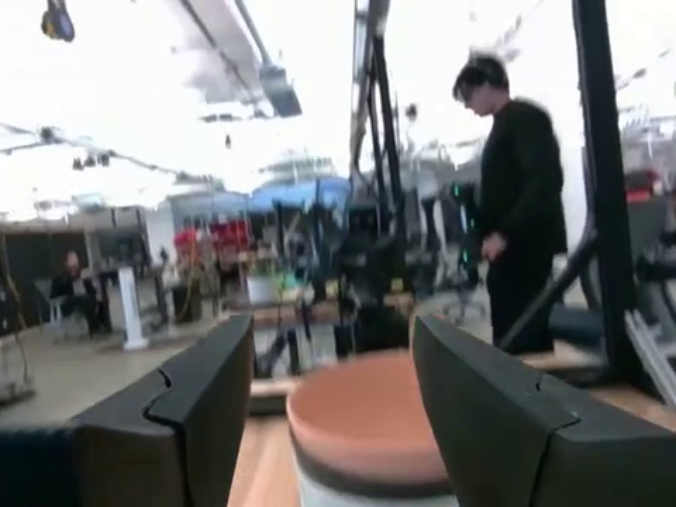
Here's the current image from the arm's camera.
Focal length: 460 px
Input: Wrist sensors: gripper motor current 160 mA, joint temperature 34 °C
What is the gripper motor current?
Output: 160 mA
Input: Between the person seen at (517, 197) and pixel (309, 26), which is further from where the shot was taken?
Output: Pixel (309, 26).
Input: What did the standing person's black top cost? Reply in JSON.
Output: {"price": null, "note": "can't tell from the photo"}
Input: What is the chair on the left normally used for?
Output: It is normally used for sitting on.
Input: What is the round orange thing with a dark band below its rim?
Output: It looks like a bowl.
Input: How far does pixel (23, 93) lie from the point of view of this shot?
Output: 4.01 m.
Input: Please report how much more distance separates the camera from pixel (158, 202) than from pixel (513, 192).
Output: 3.64 m.
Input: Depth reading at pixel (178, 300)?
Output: 5.36 m.
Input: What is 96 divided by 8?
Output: It's 12.
